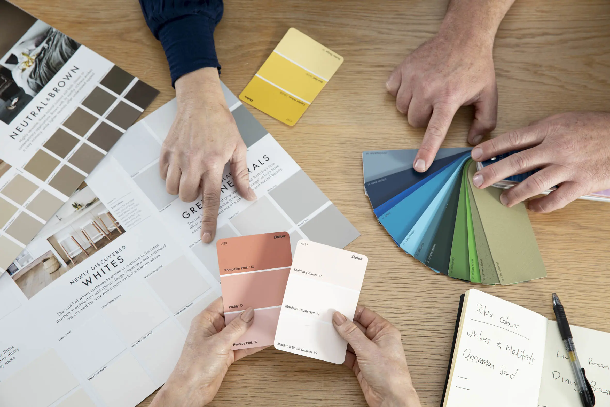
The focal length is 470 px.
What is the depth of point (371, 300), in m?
0.458
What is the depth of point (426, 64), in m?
0.518
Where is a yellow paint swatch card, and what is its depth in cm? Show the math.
Position in the image: (291, 77)
Opposite edges: (260, 110), (322, 45)
Size in pixels = √((322 - 260)² + (110 - 45)²) = 90 px
Physical size ≈ 10.2 cm
Distance = focal length · physical size / size in pixels = 470 · 10.2 / 90 = 53.3 cm
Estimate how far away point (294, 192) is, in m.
0.493
